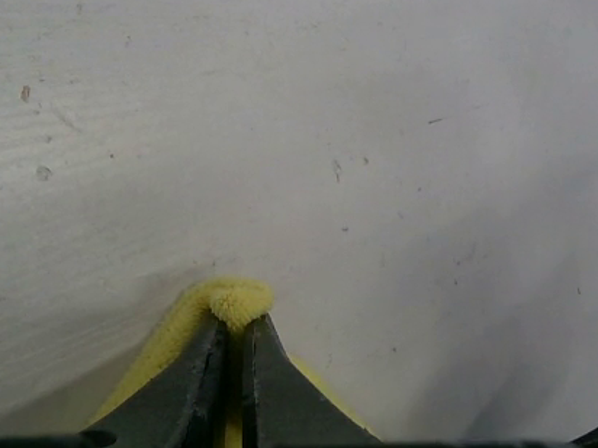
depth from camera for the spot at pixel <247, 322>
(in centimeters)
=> About 13.7 cm
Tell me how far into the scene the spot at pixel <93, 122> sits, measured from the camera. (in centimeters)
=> About 13.8 cm
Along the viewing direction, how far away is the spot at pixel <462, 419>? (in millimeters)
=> About 227 mm
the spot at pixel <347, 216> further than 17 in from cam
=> No
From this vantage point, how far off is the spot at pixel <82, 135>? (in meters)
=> About 0.135 m
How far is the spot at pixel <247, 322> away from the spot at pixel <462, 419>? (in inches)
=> About 5.2 in
